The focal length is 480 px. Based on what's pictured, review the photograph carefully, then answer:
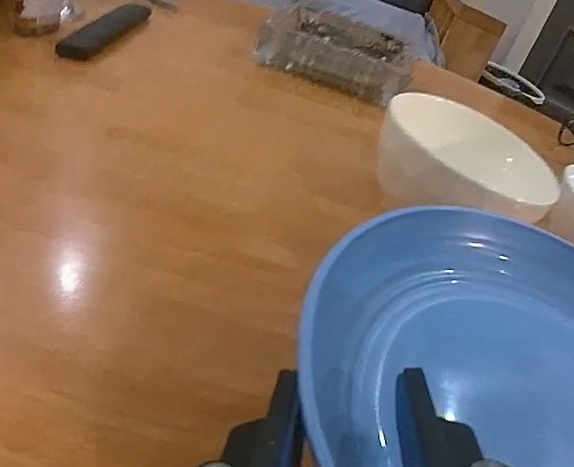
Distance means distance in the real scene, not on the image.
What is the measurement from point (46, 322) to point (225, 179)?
0.469 feet

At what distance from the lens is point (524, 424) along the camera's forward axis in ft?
0.50

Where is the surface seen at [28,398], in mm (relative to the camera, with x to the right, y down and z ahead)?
(-99, 59, 154)

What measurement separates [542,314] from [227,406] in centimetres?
13.6

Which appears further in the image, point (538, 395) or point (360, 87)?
point (360, 87)

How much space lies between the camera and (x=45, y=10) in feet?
1.23

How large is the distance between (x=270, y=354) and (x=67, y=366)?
0.09 metres

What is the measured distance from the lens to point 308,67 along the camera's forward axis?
43.4cm

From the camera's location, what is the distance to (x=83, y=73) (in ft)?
1.14

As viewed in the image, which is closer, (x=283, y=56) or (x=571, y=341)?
(x=571, y=341)

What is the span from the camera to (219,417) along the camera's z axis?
0.564 feet

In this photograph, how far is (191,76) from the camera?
1.275 feet

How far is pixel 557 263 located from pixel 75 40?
1.304ft

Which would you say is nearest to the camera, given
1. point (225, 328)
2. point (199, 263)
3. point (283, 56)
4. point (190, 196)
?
point (225, 328)

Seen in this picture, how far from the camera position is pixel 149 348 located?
0.615ft

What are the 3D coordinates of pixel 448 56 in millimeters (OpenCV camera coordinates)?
(369, -422, 1033)

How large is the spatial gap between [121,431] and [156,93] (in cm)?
26.6

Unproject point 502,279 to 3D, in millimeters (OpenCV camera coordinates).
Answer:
(89, 19, 185)

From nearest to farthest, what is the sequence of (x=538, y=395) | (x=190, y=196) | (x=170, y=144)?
(x=538, y=395), (x=190, y=196), (x=170, y=144)

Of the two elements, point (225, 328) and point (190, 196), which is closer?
point (225, 328)

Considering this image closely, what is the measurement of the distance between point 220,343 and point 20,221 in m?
0.12

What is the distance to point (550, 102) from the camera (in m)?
1.94

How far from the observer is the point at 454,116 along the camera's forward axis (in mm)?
323
